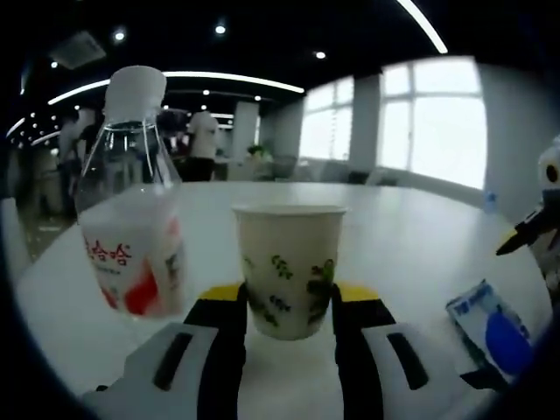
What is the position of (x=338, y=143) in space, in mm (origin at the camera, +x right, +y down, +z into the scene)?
(963, -1180, 3337)

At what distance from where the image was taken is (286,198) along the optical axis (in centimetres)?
61.4

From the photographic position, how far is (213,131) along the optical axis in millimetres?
2227

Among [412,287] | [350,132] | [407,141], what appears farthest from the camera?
[350,132]

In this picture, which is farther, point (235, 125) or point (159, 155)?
point (235, 125)

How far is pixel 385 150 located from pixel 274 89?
3.62m

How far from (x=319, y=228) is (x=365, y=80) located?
351.0 centimetres

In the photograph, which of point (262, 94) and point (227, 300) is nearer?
point (227, 300)

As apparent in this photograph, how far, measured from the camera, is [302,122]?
14.256 ft

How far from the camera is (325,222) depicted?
8.4cm

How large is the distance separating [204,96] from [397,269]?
5.81 metres

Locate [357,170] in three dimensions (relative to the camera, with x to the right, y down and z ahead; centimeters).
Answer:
(96.8, -48.1, 243.6)

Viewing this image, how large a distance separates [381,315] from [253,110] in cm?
586.5

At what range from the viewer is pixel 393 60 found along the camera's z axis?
6.231 ft

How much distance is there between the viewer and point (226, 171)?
2.81 metres

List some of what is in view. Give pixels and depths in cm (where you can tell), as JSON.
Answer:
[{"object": "white table", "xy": [402, 245], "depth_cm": 30.6}, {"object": "paper cup", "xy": [290, 267], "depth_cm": 8.4}, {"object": "clear water bottle", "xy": [131, 219]}]

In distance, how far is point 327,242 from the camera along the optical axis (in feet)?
0.28

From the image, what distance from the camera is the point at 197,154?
2.15 metres
